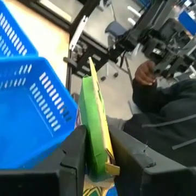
In the wrist camera's image, what's the vertical gap between the yellow-green printed pack at column 95, row 117 and the gripper's pointing direction (centimetres)? Use signs: + is down. -1.3
